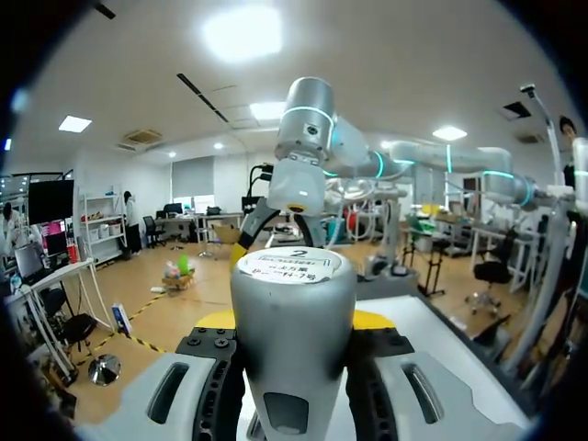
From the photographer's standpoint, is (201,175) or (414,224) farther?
(201,175)

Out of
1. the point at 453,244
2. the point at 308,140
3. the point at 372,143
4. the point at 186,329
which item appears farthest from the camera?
the point at 372,143

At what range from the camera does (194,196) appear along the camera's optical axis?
4.893 meters

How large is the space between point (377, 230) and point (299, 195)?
15.033ft

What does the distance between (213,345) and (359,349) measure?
5.9 cm

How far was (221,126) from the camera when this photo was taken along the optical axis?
3.227 m

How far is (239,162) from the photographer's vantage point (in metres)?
4.958

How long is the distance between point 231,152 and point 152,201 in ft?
8.725

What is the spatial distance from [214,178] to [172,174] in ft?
4.743

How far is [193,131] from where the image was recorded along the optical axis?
10.550 feet

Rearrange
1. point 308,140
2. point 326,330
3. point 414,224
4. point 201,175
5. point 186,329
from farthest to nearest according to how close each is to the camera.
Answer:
point 201,175 > point 414,224 > point 186,329 > point 308,140 > point 326,330

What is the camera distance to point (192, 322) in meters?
1.526

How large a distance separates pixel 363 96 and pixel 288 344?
3.118 meters

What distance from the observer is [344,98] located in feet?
7.901

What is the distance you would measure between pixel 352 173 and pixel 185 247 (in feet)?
16.194

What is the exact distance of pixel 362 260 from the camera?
10.702ft

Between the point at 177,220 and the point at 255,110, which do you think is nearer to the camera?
the point at 255,110

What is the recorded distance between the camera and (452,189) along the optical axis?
12.661 ft

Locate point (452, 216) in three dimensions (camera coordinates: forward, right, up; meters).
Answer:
(3.109, 3.176, 0.231)

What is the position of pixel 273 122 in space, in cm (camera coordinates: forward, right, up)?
(339.1, -50.1, 204.9)

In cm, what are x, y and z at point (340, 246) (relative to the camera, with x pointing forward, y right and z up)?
(154.2, 33.4, -15.5)

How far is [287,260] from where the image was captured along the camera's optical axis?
0.079 m

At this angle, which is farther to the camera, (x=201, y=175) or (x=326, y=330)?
(x=201, y=175)
